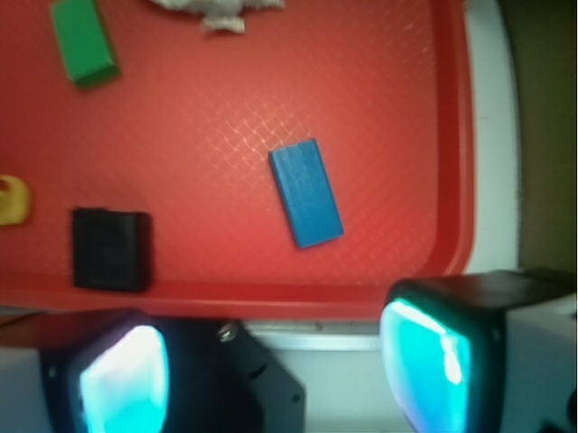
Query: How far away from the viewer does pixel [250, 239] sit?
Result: About 19.9 centimetres
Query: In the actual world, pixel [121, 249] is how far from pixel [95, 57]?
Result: About 12.9 centimetres
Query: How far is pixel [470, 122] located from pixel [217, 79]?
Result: About 17.3 centimetres
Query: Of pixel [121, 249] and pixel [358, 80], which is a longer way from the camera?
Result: Pixel [358, 80]
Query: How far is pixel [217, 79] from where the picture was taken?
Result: About 20.0 centimetres
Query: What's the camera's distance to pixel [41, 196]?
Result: About 19.2 centimetres
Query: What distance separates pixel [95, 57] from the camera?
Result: About 18.6 centimetres
